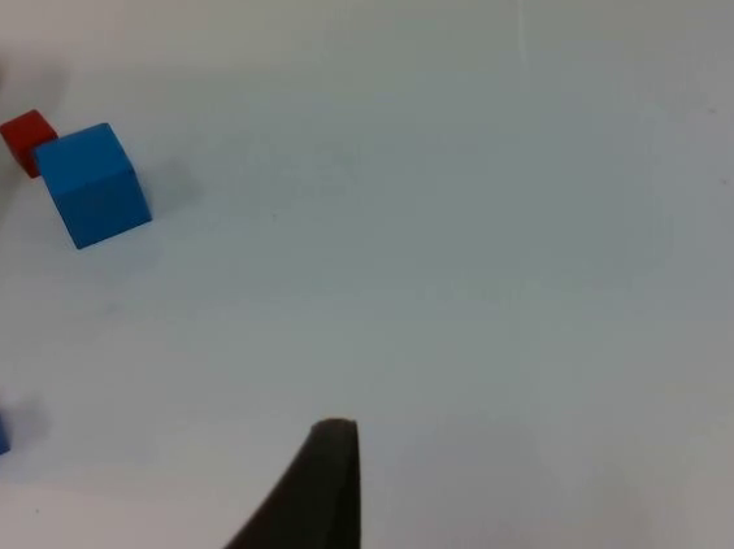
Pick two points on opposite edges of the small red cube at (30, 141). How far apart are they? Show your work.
Real size ≈ 3.0 cm
Edge pixels: (13, 156), (49, 126)
Size in the image = √((49 − 13)² + (156 − 126)²) = 47 px
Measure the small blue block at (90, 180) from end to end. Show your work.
Real size ≈ 6.7 cm
Edge pixels: (72, 134), (113, 235)
Size in the image = √((113 − 72)² + (235 − 134)²) = 109 px
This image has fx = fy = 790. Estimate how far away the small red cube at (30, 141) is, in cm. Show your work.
Depth = focal length × real size / size in the image = 790 × 3.0 / 47 = 50.4 cm
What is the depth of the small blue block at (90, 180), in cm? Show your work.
Depth = focal length × real size / size in the image = 790 × 6.7 / 109 = 48.6 cm
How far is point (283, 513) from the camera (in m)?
0.09
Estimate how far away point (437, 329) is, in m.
0.46
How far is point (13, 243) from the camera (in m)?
0.51
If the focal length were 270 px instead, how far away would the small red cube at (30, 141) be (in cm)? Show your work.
Depth = focal length × real size / size in the image = 270 × 3.0 / 47 = 17.2 cm
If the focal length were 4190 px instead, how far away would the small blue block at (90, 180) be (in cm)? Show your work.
Depth = focal length × real size / size in the image = 4190 × 6.7 / 109 = 257.6 cm
